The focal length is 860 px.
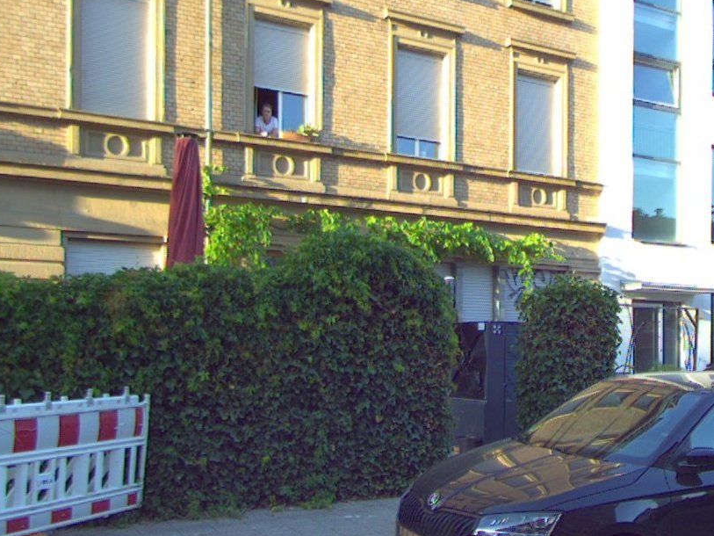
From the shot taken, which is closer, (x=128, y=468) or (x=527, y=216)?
(x=128, y=468)

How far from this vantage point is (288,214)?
16030 millimetres

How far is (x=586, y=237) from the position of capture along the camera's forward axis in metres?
19.2

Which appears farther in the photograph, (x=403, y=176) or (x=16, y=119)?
(x=403, y=176)

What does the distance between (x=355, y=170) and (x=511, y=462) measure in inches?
483

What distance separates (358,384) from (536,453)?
12.6 feet

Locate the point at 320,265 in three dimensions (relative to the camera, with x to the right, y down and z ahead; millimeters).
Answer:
(-340, -14, 8672)

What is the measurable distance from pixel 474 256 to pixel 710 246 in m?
6.88

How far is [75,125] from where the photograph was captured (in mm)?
14745

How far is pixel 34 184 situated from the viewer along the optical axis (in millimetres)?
14436

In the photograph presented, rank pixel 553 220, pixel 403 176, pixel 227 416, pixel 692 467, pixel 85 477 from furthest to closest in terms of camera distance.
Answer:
1. pixel 553 220
2. pixel 403 176
3. pixel 227 416
4. pixel 85 477
5. pixel 692 467

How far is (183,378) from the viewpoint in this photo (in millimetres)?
8064

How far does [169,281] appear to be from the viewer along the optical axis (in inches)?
318

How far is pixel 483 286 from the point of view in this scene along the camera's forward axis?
59.8 ft

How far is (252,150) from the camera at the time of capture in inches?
632

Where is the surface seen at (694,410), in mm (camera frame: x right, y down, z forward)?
(2079, 839, 5110)

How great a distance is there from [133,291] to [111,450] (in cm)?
135

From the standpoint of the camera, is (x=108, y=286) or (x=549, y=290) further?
(x=549, y=290)

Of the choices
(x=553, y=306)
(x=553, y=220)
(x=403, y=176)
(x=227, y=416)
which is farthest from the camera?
(x=553, y=220)

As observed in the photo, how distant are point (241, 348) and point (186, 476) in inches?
48.9

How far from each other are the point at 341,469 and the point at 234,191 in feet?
26.4

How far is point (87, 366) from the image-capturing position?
7.73m

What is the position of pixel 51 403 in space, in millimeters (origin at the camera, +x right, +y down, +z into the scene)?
(-2394, 1040, 7051)
